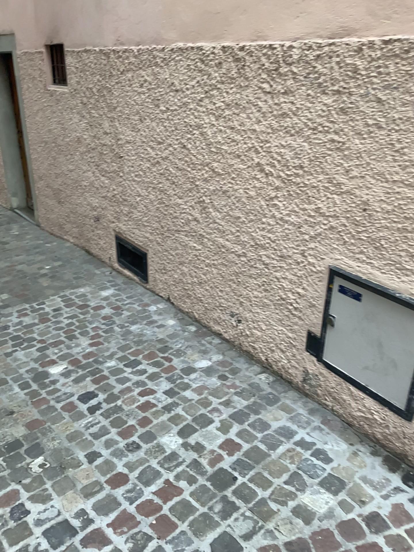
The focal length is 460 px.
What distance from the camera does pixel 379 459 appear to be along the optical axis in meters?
2.06

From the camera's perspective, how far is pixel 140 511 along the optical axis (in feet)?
5.89

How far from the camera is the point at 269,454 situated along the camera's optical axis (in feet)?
6.83

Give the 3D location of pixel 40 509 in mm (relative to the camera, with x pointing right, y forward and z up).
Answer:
(-647, 1800, -935)

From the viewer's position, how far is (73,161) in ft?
14.1

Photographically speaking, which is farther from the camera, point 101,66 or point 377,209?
point 101,66

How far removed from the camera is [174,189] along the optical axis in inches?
125

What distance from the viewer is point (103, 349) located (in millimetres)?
3010

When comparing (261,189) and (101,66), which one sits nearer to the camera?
(261,189)

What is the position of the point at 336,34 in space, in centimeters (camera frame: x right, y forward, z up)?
(54, 189, 97)

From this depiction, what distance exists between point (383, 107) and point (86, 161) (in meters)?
2.97

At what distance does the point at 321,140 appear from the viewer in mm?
2049

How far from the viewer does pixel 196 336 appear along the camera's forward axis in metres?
3.18

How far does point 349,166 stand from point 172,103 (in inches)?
58.2

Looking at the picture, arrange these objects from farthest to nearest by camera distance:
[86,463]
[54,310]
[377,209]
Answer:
1. [54,310]
2. [86,463]
3. [377,209]

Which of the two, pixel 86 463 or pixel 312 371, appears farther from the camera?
pixel 312 371

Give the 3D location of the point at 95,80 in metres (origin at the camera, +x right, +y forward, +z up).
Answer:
(-0.89, 3.69, 1.53)

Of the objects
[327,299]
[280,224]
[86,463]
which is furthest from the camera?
[280,224]

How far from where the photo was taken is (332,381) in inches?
91.3

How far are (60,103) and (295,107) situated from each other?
2921 mm

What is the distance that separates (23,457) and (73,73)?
3079mm

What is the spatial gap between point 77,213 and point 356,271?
10.5 ft

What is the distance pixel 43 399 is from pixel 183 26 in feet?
7.13
